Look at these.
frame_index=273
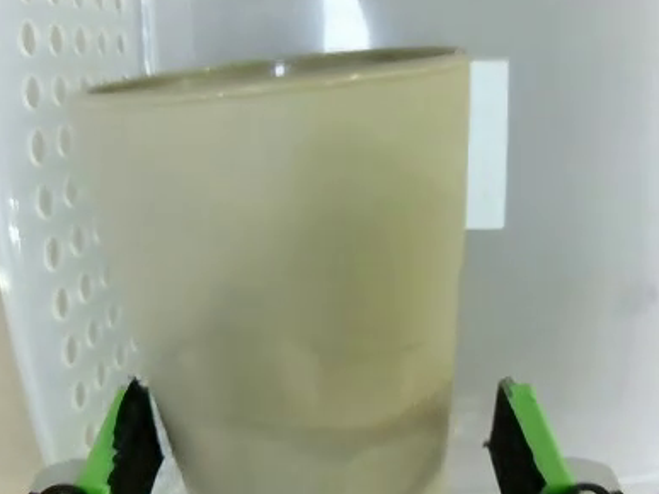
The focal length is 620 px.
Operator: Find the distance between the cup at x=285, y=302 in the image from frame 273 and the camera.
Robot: around 93 mm
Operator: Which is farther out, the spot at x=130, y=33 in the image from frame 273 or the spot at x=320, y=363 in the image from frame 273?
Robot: the spot at x=130, y=33 in the image from frame 273
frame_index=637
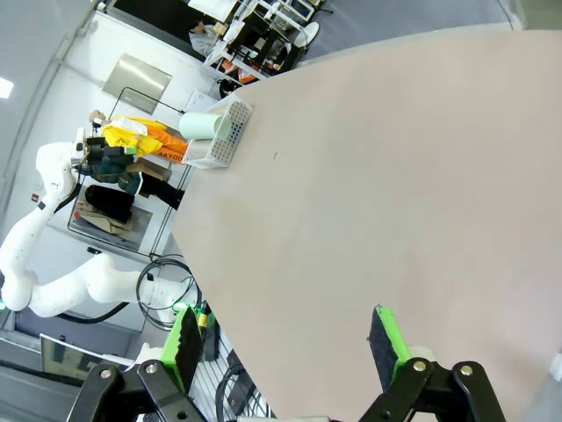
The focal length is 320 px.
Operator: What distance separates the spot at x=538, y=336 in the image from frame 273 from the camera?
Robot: around 199 mm
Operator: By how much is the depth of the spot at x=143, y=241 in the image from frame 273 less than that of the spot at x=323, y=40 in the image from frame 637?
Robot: 2560 mm
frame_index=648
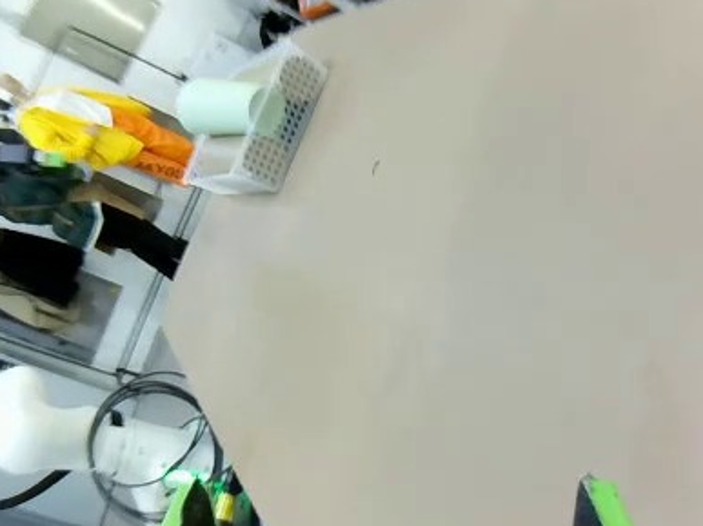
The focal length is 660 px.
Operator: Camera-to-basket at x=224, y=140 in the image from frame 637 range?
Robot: around 836 mm
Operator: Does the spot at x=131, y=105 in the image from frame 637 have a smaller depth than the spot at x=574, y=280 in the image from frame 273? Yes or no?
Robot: no
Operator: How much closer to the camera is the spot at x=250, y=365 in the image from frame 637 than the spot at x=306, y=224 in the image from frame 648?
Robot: 275 mm
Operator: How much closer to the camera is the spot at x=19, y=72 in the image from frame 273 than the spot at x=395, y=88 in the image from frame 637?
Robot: 311 mm
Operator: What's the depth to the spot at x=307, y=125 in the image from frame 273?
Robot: around 82 mm
